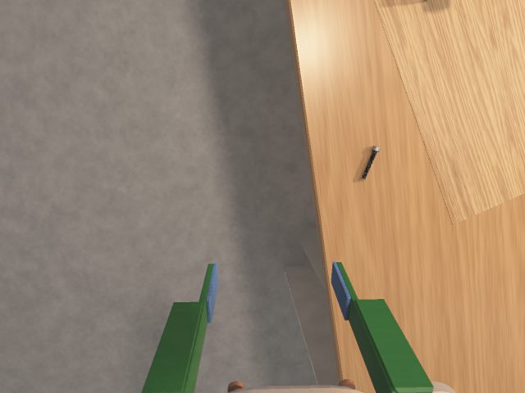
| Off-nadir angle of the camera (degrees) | 10 |
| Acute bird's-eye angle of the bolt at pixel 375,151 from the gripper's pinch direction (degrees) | 69 |
